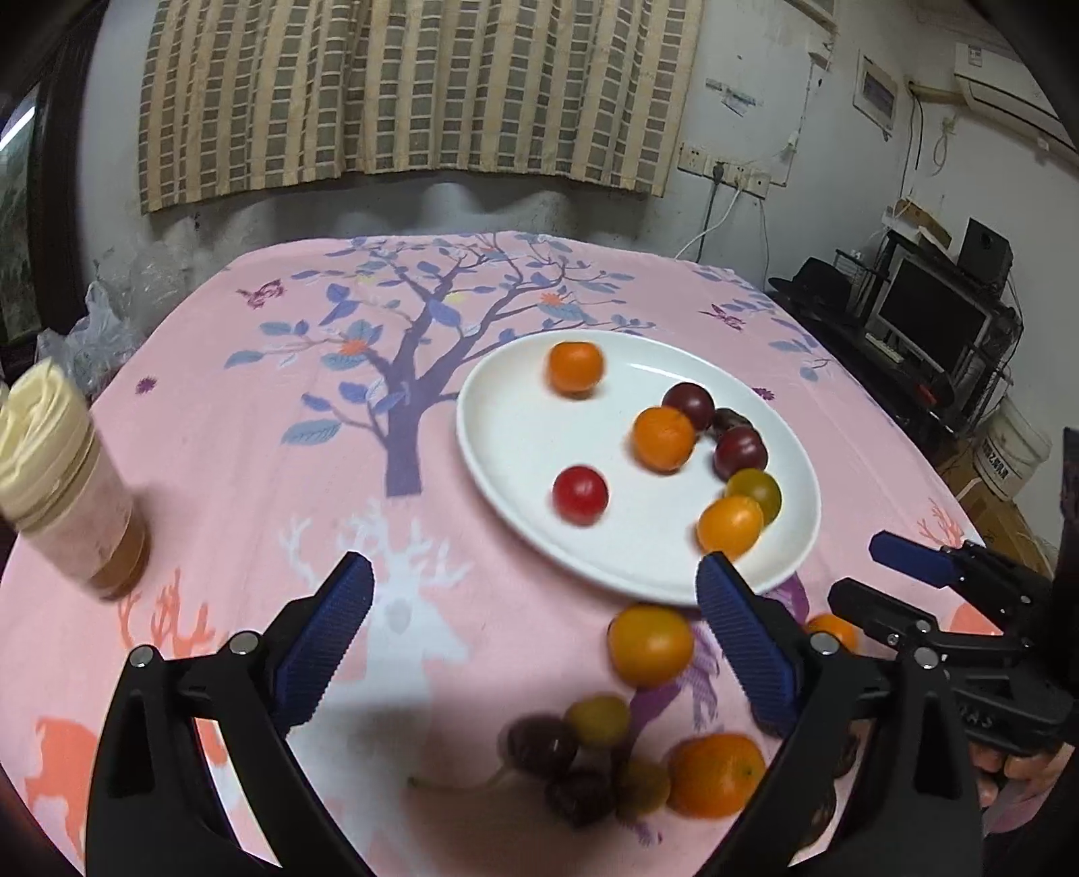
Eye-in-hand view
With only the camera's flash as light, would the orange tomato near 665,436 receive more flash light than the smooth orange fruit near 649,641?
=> no
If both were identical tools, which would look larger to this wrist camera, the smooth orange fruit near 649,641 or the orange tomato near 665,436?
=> the smooth orange fruit
